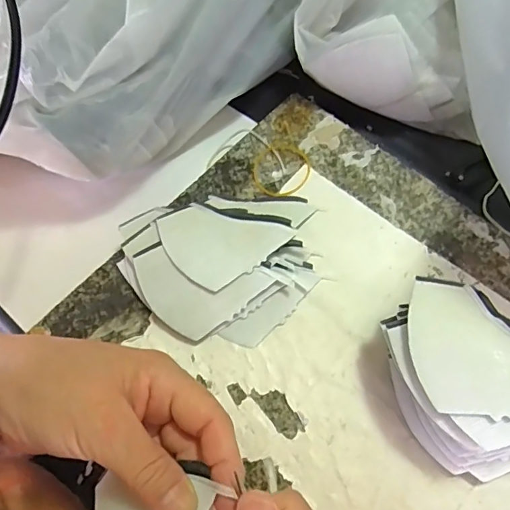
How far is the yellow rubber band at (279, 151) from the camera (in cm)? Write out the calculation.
Endpoints: (252, 169), (311, 169)
Actual size: about 4.6 cm
Apparent size = 311 - 252 = 59 px
Focal length: about 460 px
Distance from the camera = focal length * actual size / apparent size = 460 * 4.6 / 59 = 35.9 cm
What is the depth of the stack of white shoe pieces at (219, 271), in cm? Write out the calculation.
Endpoints: (123, 276), (321, 276)
Actual size: about 13.9 cm
Apparent size = 321 - 123 = 198 px
Distance from the camera = focal length * actual size / apparent size = 460 * 13.9 / 198 = 32.3 cm
